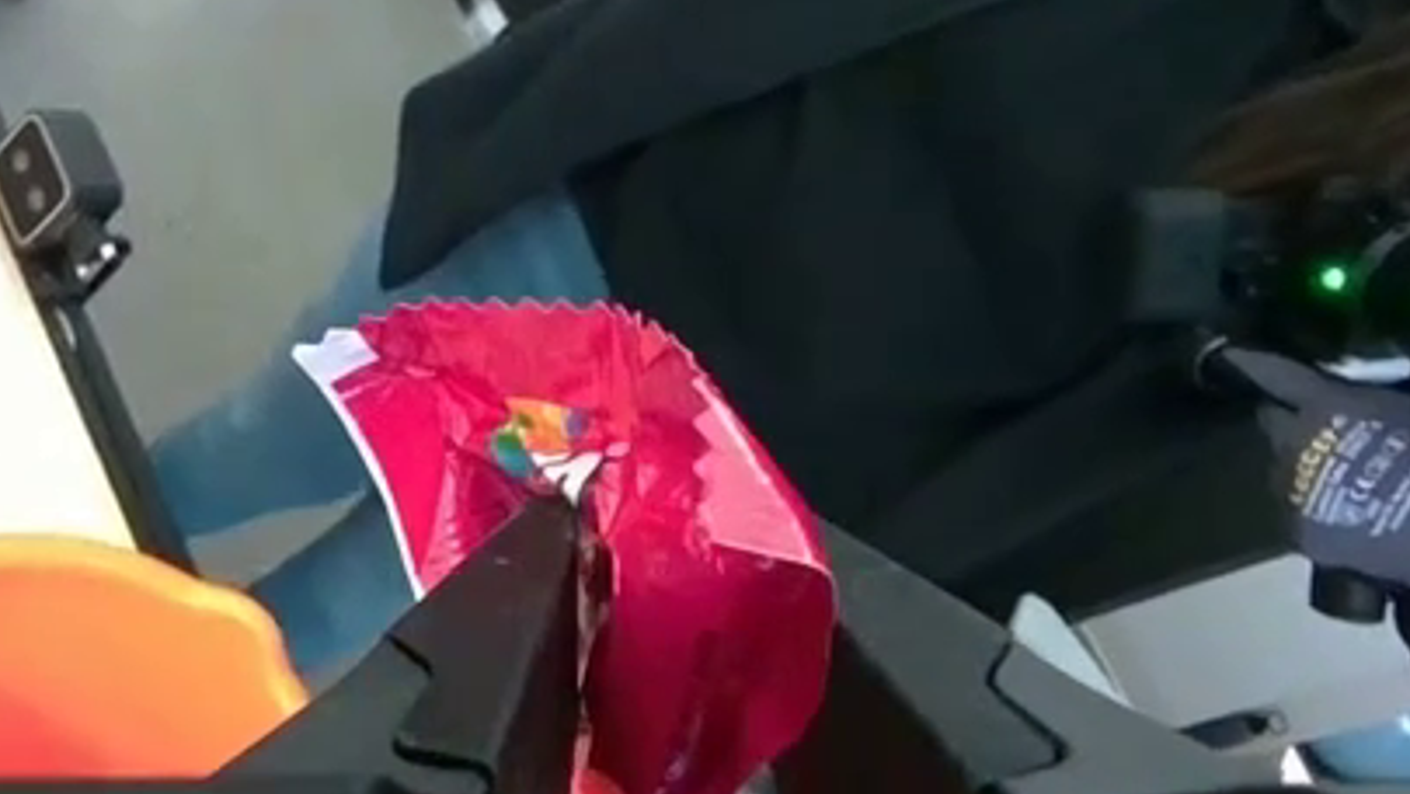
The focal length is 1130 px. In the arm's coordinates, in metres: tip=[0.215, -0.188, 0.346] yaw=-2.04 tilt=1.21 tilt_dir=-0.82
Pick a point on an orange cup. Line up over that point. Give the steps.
Orange cup: at (1, 656)
Going straight down, the gripper lands: below the image
Gap right in the image: about 0.009 m
Gap up in the image: about 0.085 m
Image right, in the arm's axes = (cos(yaw), sin(yaw)) = (cos(-2.04), sin(-2.04)) = (-0.452, -0.892)
Image up, in the arm's axes = (-sin(yaw), cos(yaw)) = (0.892, -0.452)
Move = gap right * image right + gap up * image up = 0.009 * (-0.452, -0.892) + 0.085 * (0.892, -0.452) = (0.072, -0.046) m
Target = tip + move = (0.215, -0.188) + (0.072, -0.046) = (0.287, -0.234) m
Length of the move = sqrt(0.072^2 + (-0.046)^2) = 0.085 m
Lined up before the move (within 0.02 m)? 0.085 >= 0.02, so no
